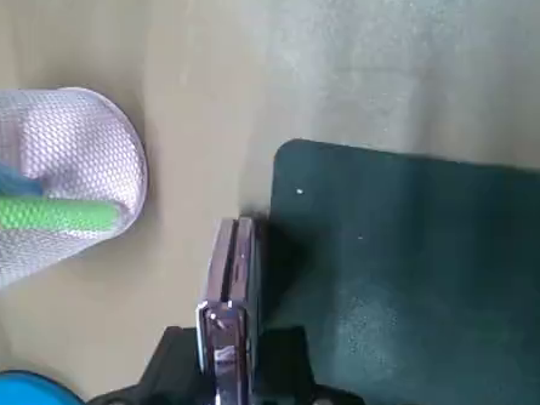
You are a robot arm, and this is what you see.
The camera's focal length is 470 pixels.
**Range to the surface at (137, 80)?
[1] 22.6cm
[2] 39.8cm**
[1] 22.6cm

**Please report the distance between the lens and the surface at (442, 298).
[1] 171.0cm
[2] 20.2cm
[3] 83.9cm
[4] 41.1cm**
[2] 20.2cm

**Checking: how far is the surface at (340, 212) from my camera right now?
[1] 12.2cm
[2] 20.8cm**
[2] 20.8cm

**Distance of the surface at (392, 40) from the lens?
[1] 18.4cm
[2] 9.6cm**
[1] 18.4cm

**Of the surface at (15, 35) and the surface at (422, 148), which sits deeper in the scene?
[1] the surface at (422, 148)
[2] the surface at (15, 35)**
[2] the surface at (15, 35)

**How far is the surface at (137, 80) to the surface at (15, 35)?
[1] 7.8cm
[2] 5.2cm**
[1] 7.8cm

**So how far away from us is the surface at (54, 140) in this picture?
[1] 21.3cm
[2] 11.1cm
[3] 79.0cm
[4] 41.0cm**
[1] 21.3cm

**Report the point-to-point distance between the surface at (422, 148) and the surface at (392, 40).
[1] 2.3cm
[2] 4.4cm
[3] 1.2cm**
[2] 4.4cm

